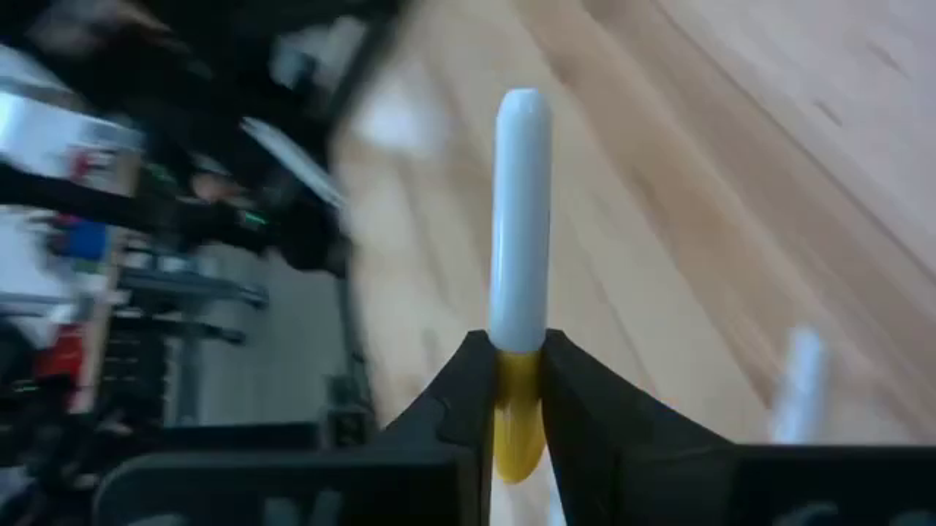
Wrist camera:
Measured end to end, the yellow-capped marker located at (524, 122) is approximately 3.2 inches.
Side to side, the width of the yellow-capped marker located at (524, 122) is about 0.4 inches.
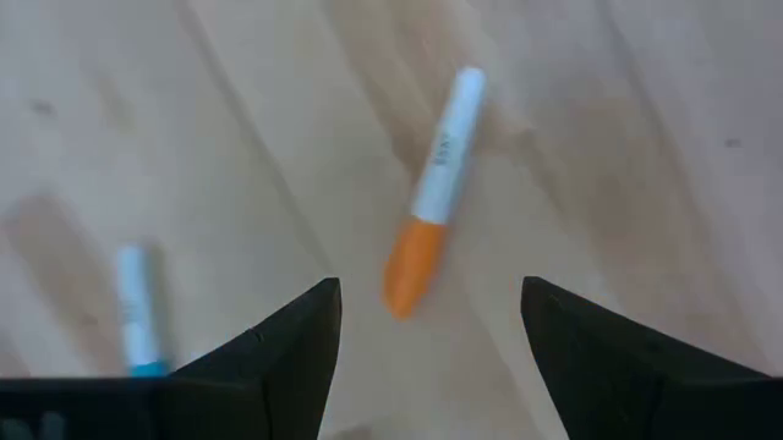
Measured end to end, the orange-white marker located at (411, 267) is approximately 3.5 inches.
Side to side, the width of the orange-white marker located at (411, 267) is about 0.5 inches.
